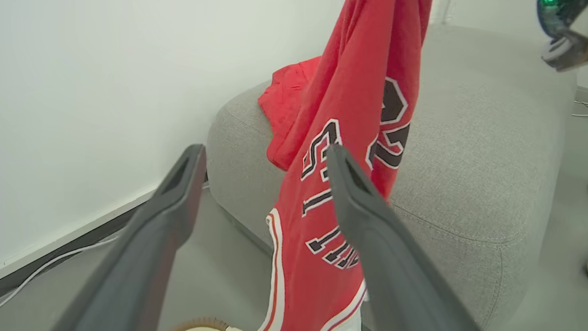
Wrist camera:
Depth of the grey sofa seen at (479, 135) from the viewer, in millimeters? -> 461
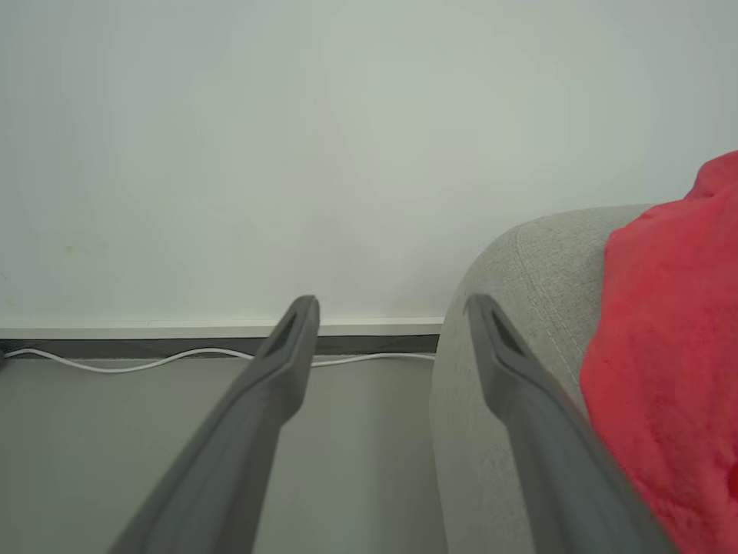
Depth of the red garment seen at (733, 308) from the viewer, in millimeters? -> 103
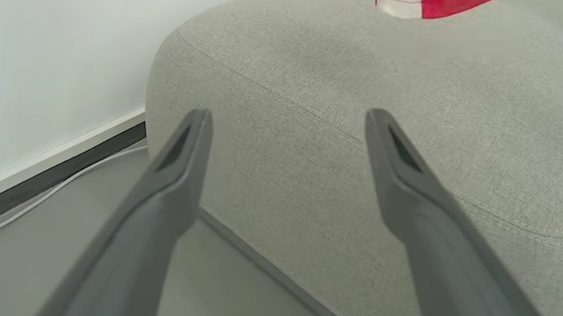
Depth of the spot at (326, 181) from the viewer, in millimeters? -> 360
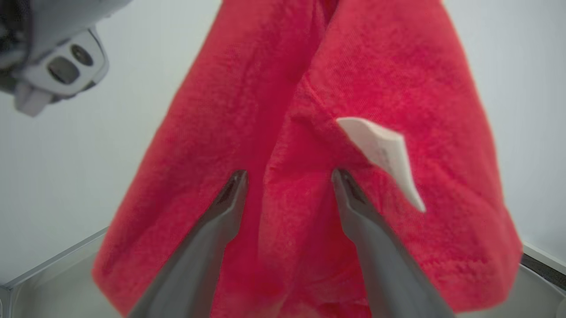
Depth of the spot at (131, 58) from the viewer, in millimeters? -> 421
